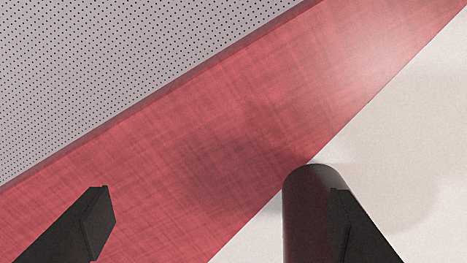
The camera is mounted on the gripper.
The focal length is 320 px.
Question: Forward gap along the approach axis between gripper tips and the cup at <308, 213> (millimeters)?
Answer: approx. 48 mm

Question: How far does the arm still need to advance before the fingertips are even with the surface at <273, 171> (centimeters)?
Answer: approx. 10.2 cm

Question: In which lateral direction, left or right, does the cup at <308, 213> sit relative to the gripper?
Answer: right

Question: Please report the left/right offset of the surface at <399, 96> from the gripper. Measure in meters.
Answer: right by 0.109 m

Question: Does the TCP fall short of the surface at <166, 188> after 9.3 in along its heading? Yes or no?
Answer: no

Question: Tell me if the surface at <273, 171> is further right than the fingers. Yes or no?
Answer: yes

